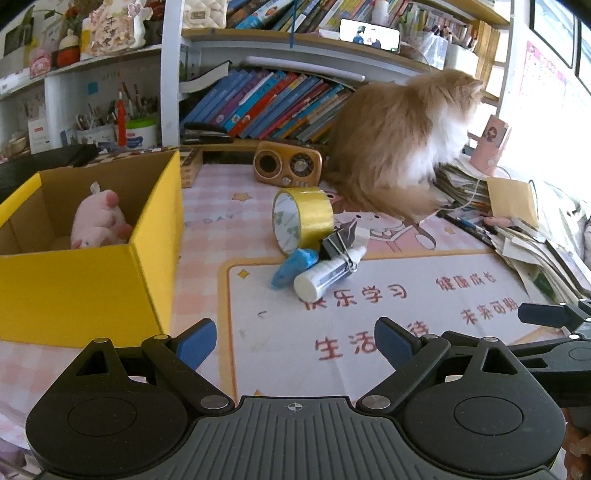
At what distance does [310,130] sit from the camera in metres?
0.685

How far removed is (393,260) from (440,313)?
10.8cm

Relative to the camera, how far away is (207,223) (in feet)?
1.293

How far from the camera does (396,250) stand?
1.296 ft

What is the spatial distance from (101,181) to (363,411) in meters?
0.393

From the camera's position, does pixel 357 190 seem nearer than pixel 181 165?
No

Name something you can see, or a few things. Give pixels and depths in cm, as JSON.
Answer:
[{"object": "white tube", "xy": [327, 275], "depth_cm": 28.7}, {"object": "printed mat", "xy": [354, 321], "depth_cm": 27.8}, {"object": "yellow tape roll", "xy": [303, 218], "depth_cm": 29.5}, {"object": "small wooden speaker", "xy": [288, 168], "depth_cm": 49.6}, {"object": "black binder clip", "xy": [336, 244], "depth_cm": 31.2}, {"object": "long-haired cat", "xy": [399, 148], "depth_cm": 47.0}]

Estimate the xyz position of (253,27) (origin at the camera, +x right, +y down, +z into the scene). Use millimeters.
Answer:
(-101, -541, 483)

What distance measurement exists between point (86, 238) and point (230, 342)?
0.683 ft

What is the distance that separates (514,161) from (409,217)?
20.09 inches

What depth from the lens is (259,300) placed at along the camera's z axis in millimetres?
287

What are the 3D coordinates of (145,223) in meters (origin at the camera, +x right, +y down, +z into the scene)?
(-0.112, -0.023, 0.182)

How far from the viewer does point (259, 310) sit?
0.905 ft

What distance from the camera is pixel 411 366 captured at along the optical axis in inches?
2.90

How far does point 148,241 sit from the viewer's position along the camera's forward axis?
0.615 feet

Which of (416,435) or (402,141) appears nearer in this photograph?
(416,435)

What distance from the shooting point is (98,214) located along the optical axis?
0.267 meters

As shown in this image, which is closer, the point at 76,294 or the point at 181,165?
the point at 76,294
